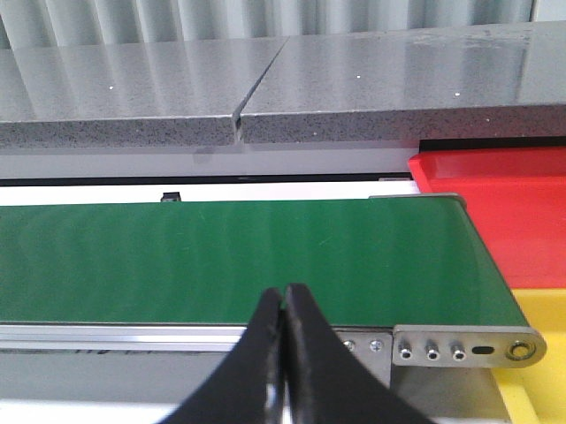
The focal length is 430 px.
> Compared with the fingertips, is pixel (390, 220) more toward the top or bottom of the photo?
top
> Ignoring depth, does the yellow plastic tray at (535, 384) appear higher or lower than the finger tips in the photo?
lower
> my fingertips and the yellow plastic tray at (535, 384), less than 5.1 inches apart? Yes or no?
no
